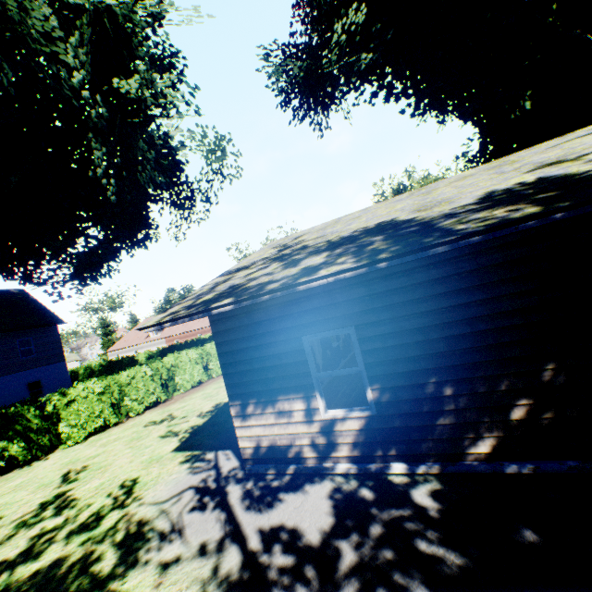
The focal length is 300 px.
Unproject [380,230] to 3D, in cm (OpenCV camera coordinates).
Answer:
(155, -119, 542)

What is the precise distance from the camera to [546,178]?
4328mm

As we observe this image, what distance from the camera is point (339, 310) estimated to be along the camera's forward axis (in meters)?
5.36

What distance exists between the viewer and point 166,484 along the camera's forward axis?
6.86 meters

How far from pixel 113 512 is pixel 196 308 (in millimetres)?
4931

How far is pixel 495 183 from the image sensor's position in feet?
17.9

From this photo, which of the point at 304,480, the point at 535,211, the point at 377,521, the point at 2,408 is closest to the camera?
the point at 535,211

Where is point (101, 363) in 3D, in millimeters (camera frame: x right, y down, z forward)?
(-23188, 8096, 35250)

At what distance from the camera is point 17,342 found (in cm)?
2345

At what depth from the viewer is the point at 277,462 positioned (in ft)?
20.1

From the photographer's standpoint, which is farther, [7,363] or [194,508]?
[7,363]

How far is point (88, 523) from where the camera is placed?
6.08 meters

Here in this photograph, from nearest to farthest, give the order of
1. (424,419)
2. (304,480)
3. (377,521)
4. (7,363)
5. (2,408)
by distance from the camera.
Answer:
1. (377,521)
2. (424,419)
3. (304,480)
4. (2,408)
5. (7,363)

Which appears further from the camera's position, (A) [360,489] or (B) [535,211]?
(A) [360,489]

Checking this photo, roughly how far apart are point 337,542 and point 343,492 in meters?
1.01

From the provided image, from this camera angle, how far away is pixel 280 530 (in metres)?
4.54

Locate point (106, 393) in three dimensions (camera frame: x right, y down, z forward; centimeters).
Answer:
(-843, 435, 1319)

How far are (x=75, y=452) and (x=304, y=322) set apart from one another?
1121 cm

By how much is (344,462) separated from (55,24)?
14.5m

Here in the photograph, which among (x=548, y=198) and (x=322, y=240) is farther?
(x=322, y=240)

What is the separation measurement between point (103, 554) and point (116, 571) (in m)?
0.69

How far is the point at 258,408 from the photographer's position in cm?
620

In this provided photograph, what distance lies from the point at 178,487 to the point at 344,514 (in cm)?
405
